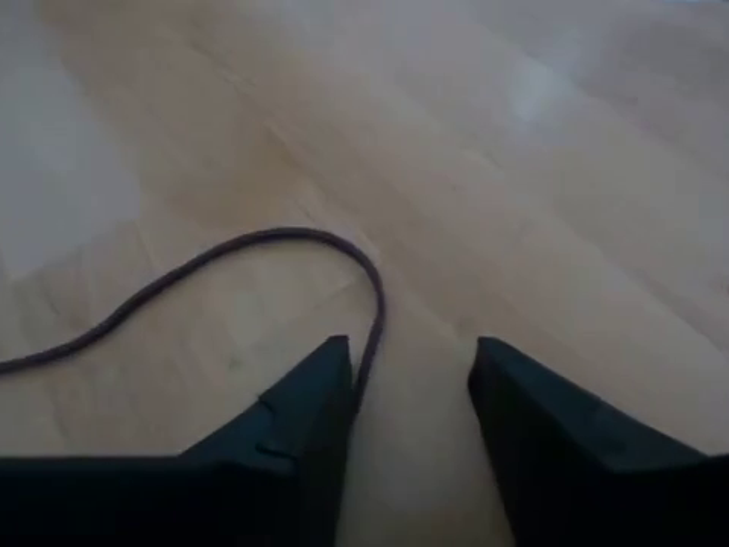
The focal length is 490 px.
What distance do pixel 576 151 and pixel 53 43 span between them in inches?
7.17

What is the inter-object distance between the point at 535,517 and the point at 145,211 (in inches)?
4.83

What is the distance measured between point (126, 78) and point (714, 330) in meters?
0.185

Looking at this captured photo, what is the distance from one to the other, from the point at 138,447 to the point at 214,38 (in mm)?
137

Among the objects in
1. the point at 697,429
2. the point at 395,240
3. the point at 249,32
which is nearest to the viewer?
the point at 697,429

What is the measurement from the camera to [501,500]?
0.090 meters

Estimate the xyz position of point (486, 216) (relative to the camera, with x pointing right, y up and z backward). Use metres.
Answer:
(0.032, 0.015, -0.130)

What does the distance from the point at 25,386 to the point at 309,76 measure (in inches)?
4.69

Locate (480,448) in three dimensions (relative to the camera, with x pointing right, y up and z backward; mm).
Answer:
(24, -36, -102)

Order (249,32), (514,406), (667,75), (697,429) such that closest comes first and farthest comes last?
(514,406), (697,429), (667,75), (249,32)

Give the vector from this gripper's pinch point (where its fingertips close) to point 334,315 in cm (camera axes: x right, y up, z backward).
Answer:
(-1.7, 0.9, -1.0)

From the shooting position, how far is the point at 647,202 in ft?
0.426

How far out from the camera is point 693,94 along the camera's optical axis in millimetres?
148

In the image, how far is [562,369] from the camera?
0.109 metres

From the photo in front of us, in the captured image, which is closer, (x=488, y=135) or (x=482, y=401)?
(x=482, y=401)

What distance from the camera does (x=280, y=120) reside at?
5.95 inches

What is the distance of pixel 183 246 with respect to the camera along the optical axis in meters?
0.133

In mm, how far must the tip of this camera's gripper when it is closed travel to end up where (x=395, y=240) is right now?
33

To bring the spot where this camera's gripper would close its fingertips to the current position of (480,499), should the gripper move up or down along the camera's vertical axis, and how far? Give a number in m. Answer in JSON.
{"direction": "down", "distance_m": 0.025}

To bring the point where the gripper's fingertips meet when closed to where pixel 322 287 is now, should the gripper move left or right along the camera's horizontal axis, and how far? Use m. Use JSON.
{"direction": "left", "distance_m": 0.021}

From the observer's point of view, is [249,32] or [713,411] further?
[249,32]

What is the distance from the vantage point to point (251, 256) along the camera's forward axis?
130 millimetres

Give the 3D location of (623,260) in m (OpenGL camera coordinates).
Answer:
(0.064, 0.003, -0.122)

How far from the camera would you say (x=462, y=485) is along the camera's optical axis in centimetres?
9.9

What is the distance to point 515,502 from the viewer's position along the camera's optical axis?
8.3 cm

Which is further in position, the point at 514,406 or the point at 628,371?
the point at 628,371

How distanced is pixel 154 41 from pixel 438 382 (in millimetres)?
154
